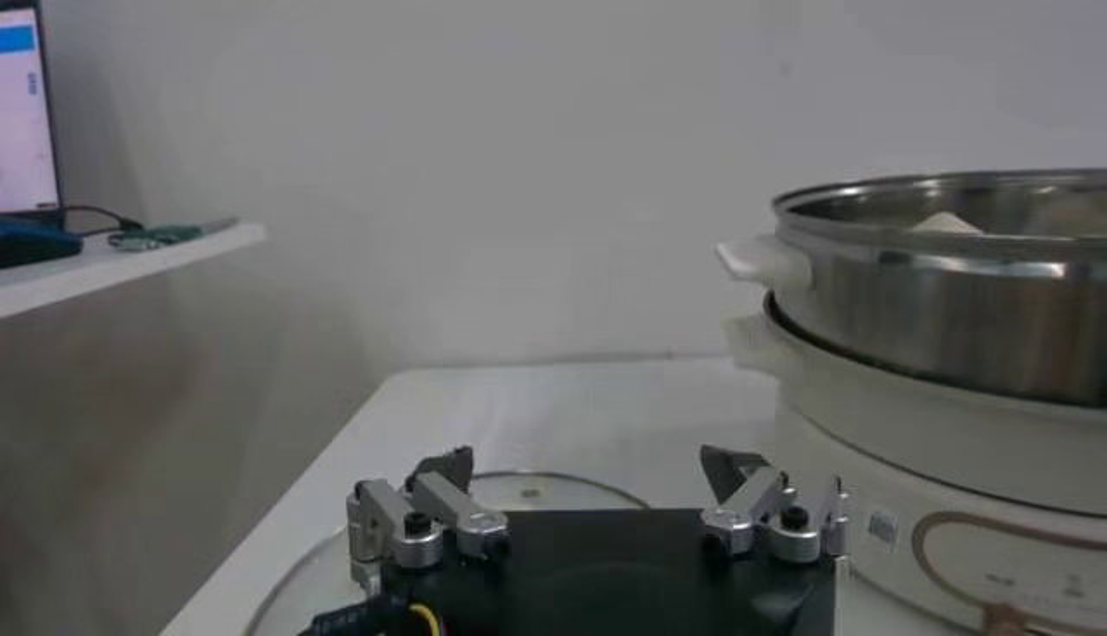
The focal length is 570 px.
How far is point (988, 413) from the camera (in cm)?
26.4
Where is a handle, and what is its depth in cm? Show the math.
Location: (763, 261)
Opposite edges: (723, 262), (810, 262)
Span in pixels = 810 - 723 = 87 px
True span: about 5.0 cm
Distance from the camera = focal length * true span / span in pixels = 570 * 5.0 / 87 = 32.8 cm
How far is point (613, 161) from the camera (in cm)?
64.6
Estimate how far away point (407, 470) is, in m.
0.51
